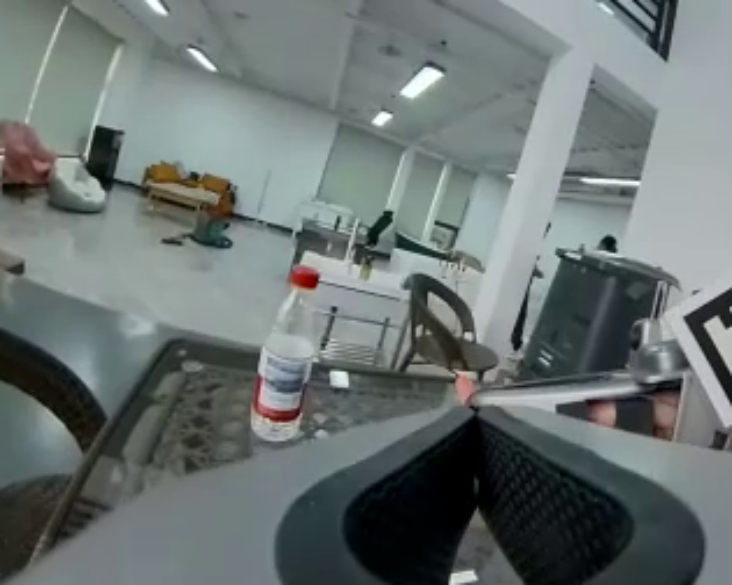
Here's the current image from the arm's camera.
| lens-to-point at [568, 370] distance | 1.5 m. |
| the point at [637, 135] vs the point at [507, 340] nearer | The point at [507, 340]. |
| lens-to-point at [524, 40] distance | 2.0 m. |
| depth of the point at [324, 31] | 3.1 m. |
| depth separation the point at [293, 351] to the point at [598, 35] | 1.1 m. |
